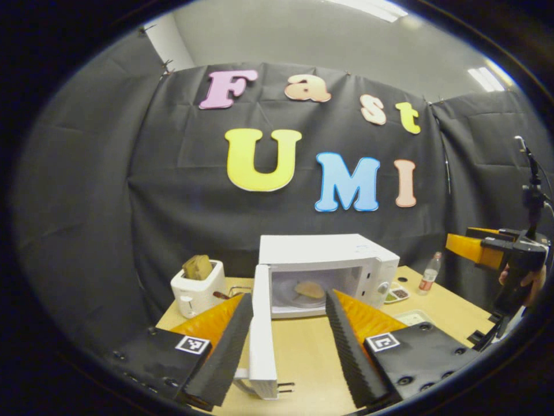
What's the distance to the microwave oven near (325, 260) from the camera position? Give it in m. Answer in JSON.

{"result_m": 0.463}

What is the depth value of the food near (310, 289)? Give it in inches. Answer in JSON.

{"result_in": 22.7}

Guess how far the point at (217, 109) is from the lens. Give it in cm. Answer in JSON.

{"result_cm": 73.9}

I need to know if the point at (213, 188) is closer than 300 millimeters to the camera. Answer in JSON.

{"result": false}

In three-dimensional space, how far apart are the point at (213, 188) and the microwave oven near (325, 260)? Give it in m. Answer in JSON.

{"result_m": 0.546}

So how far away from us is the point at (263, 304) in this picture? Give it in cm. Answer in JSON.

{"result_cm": 28.3}

